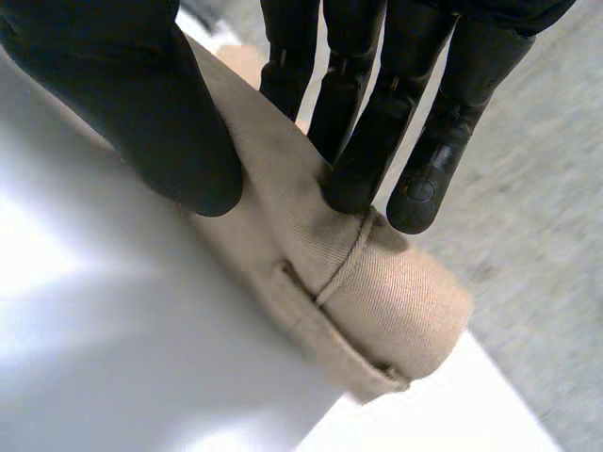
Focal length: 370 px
Say the depth of point (x=569, y=307). Answer: Approx. 47.7 cm.
what is distance of point (x=464, y=170) to the camera Answer: Approx. 55.3 cm.
Distance of point (x=597, y=322) from the lens? Answer: Approx. 46.1 cm.
From point (x=525, y=282), how far is point (x=597, y=322)? Answer: Approx. 8.9 cm.
Depth of point (x=525, y=282) from the viewer? Answer: Approx. 50.4 cm.
For the log: distance between point (x=569, y=307) and point (x=520, y=210)? Answer: Approx. 13.9 cm.
For this image, determine the depth of point (x=508, y=399). Answer: Approx. 46.0 cm.
If I'm looking through this camera, how far away is point (x=520, y=210)? Answer: Approx. 51.2 cm.
